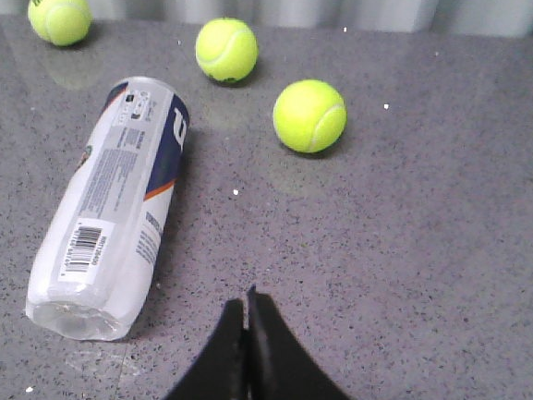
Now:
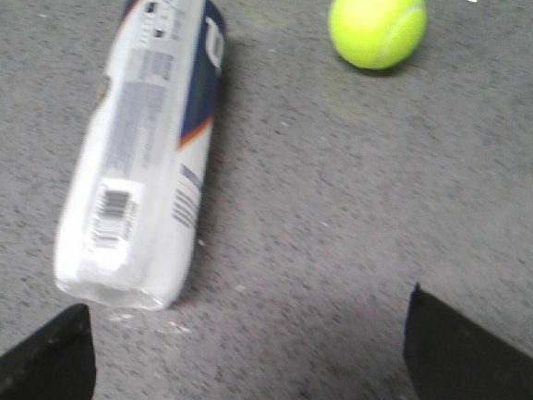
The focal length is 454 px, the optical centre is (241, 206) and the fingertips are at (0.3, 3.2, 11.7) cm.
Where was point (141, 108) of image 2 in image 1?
[115, 167]
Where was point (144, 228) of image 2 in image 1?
[111, 257]
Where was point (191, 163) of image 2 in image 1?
[155, 212]
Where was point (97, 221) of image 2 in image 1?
[70, 250]
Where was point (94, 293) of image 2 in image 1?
[58, 324]
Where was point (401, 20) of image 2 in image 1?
[326, 114]
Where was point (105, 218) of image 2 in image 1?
[78, 248]
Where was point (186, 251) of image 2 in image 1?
[145, 283]
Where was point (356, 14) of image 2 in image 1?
[292, 109]
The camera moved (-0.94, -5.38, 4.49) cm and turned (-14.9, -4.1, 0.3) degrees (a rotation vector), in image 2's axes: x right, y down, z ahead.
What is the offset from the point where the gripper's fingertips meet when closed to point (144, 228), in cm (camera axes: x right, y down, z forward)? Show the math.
Match in image 1: (111, 257)
Lens distortion: small
Corrected for the turn = (111, 257) rotated by (14.9, 4.1, -0.3) degrees = (145, 139)
Disparity in y = 139 - 228 = -89 px
Pixels from centre = 139 - 206 = -67 px
Depth = (focal length * move down - pixels from centre * move ahead) / disparity = (454 * (-5.38) - (-67) * 4.49) / (-89) = (-2442.52 - (-300.83)) / (-89) = -2141.69 / (-89) = 24.1 cm
Right of the camera = (x - centre x) * depth / focal length = (144 - 241) * 24.1 / 454 = -5.1 cm
Down from the camera = (y - centre y) * depth / focal length = (228 - 206) * 24.1 / 454 = 1.2 cm
Offset = (right, down, depth) - fingertips = (-5.1, 1.2, 24.1) - (0.3, 3.2, 11.7) = (-5.4, -2.0, 12.4) cm
Between the fingers? no
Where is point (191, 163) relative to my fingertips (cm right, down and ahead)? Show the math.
Match in image 1: (155, 212)
Lens distortion: small
Corrected for the turn = (155, 212) rotated by (14.9, 4.1, -0.3) degrees = (186, 93)
Disparity in y = 93 - 163 = -70 px
Pixels from centre = 93 - 206 = -113 px
Depth = (focal length * move down - pixels from centre * move ahead) / disparity = (454 * (-5.38) - (-113) * 4.49) / (-70) = (-2442.52 - (-507.37)) / (-70) = -1935.15 / (-70) = 27.6 cm
Right of the camera = (x - centre x) * depth / focal length = (191 - 241) * 27.6 / 454 = -3.0 cm
Down from the camera = (y - centre y) * depth / focal length = (163 - 206) * 27.6 / 454 = -2.6 cm
Offset = (right, down, depth) - fingertips = (-3.0, -2.6, 27.6) - (0.3, 3.2, 11.7) = (-3.3, -5.8, 15.9) cm
Between the fingers? no
